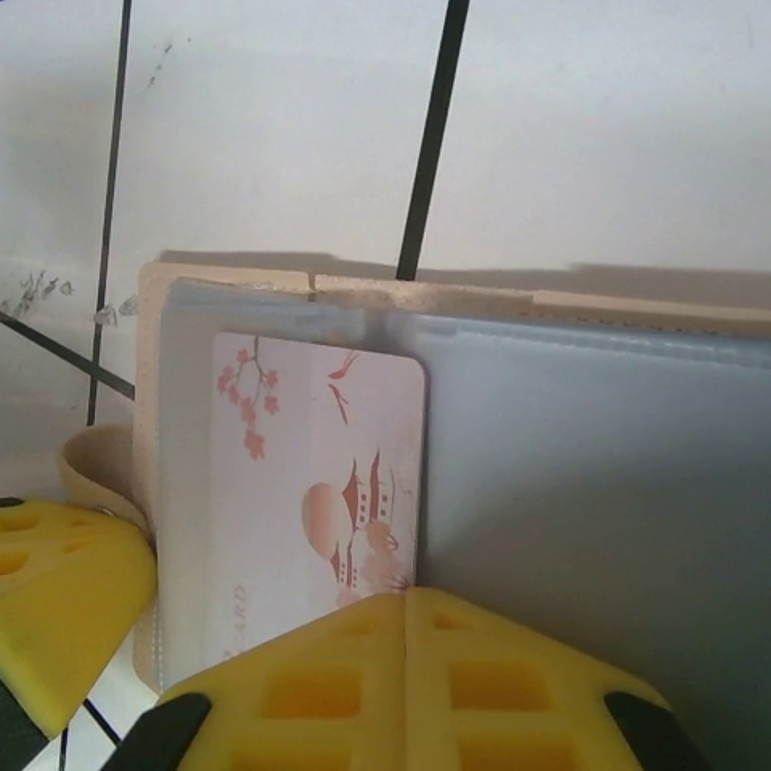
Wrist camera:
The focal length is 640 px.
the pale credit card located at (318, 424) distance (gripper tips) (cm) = 3.5
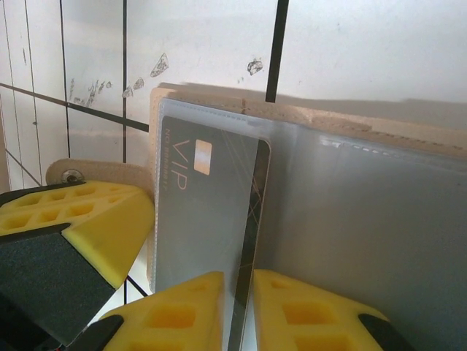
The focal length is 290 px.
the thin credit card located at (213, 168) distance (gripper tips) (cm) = 3.9
